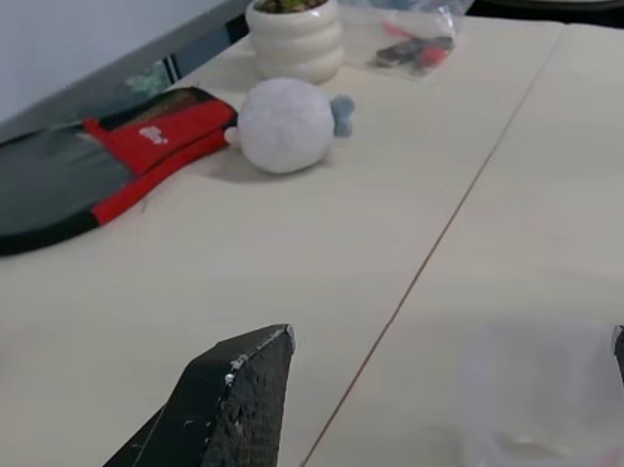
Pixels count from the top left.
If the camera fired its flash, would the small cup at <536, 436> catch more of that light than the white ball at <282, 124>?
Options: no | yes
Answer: yes
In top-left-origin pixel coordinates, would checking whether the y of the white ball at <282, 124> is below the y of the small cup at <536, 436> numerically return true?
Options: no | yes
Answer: yes
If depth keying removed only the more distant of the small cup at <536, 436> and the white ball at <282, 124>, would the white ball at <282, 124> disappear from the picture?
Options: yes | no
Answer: yes
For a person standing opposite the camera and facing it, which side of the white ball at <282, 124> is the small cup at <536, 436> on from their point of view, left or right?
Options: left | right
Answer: left
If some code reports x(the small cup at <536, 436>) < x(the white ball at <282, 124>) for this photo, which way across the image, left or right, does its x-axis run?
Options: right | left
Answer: left
